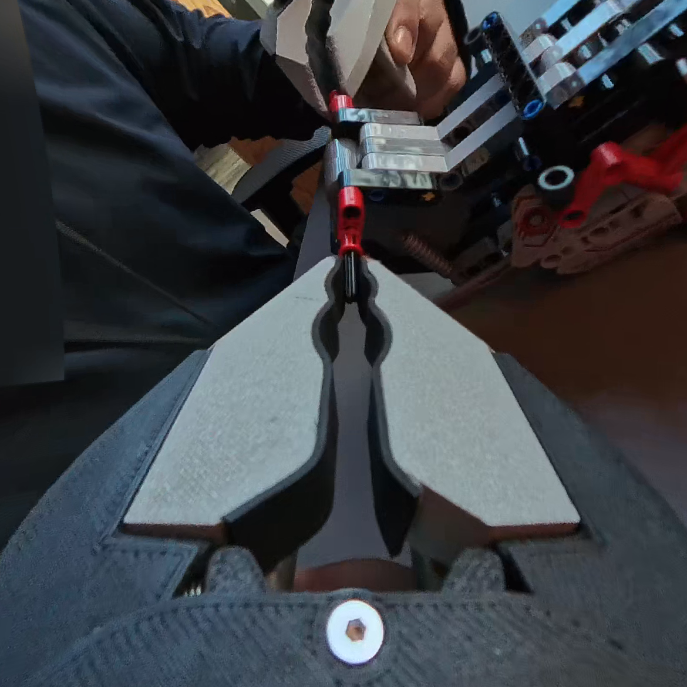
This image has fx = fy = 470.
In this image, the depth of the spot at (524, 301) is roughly 18.4 cm.
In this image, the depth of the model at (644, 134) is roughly 11.9 cm.
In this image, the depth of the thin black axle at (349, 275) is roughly 13.0 cm.
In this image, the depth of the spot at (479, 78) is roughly 15.0 cm.
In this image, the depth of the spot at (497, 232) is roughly 15.9 cm.
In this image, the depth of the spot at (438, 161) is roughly 14.6 cm.
